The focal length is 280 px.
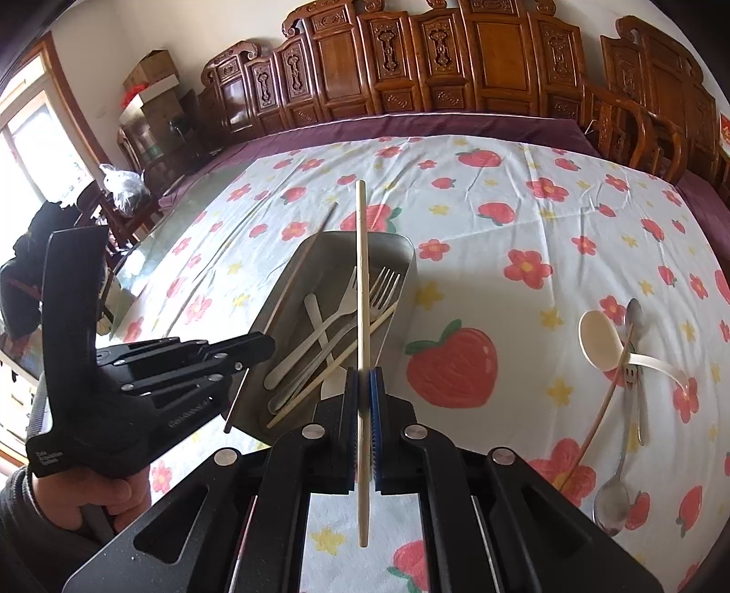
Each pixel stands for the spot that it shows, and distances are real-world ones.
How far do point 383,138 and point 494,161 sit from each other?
0.25m

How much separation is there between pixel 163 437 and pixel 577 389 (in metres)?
0.28

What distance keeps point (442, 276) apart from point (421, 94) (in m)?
1.05

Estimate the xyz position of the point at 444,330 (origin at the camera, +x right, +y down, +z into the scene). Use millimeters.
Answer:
(73, 20, 247)

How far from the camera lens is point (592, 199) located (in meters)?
0.30

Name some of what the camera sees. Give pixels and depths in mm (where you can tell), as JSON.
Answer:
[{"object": "pale chopstick", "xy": [362, 283]}, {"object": "white ladle spoon", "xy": [600, 340], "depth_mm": 175}, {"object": "metal spoon", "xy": [614, 497]}, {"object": "thin stick", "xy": [598, 420]}, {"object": "flowered cloth", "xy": [525, 219], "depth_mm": 302}]

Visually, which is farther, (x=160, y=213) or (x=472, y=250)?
(x=160, y=213)

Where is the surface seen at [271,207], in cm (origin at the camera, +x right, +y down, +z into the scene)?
(-16.6, -18.0, 46.6)

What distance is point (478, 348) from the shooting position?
0.23 meters

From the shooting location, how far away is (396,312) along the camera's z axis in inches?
8.21

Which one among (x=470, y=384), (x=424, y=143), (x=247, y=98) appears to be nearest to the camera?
(x=470, y=384)

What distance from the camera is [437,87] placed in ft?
2.77

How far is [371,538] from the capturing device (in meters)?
0.16

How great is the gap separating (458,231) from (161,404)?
32.9 centimetres

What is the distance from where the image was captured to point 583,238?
26.1 cm

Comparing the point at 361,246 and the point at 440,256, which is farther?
the point at 440,256

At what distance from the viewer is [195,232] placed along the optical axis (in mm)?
512

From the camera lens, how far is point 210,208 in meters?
0.57
